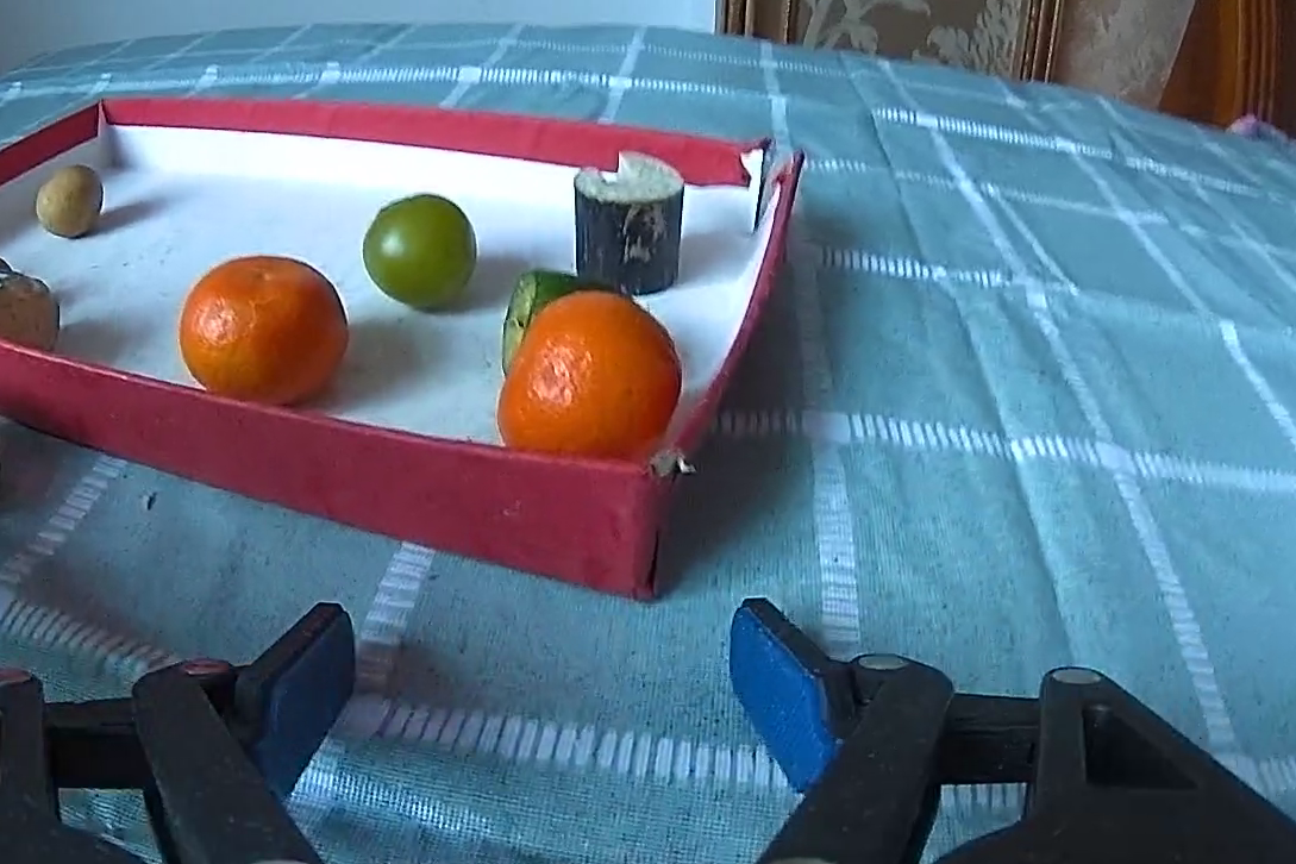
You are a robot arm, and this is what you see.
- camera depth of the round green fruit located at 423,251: 10.1 inches
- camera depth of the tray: 6.7 inches
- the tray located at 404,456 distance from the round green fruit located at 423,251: 4.1 inches
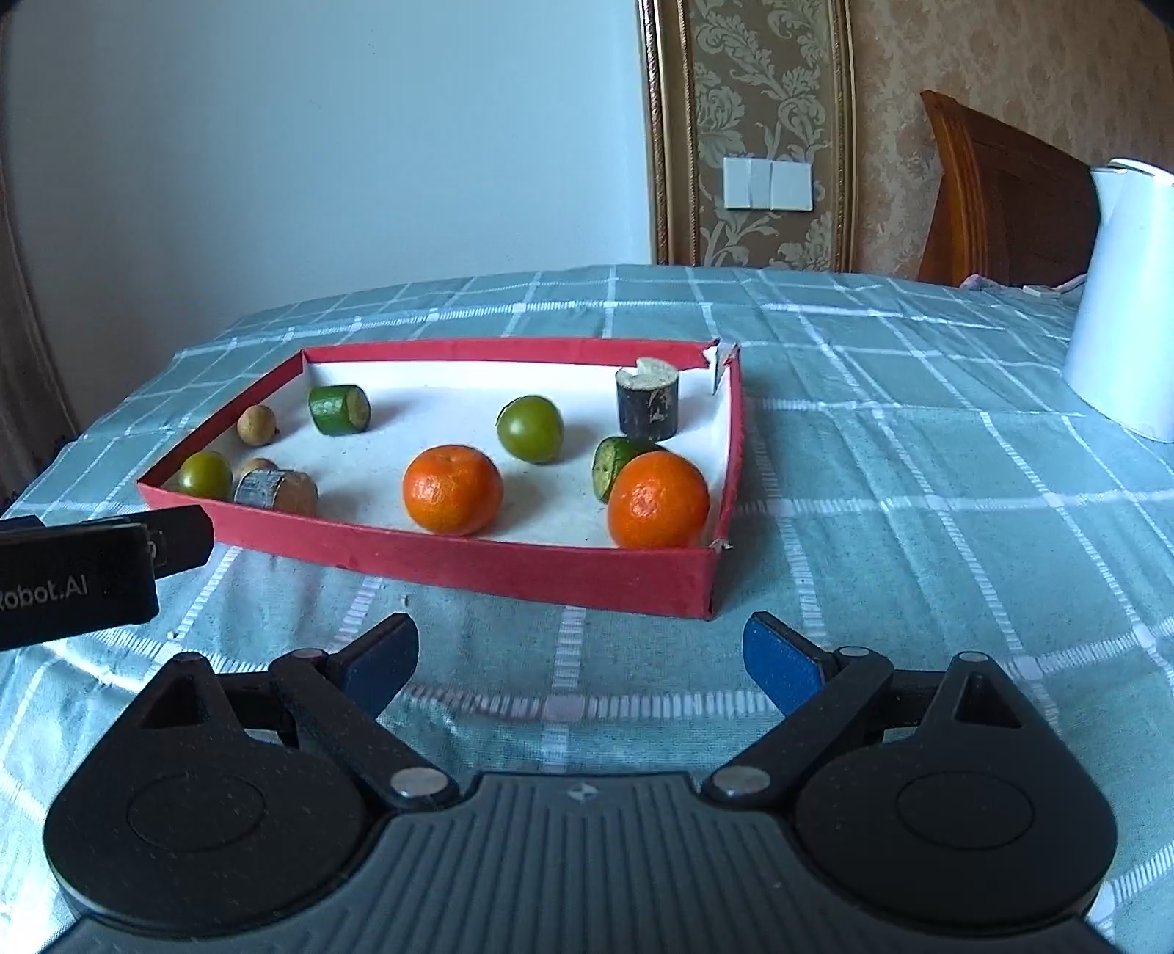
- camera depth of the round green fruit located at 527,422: 10.7 inches
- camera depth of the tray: 7.3 inches
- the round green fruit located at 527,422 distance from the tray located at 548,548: 4.1 inches
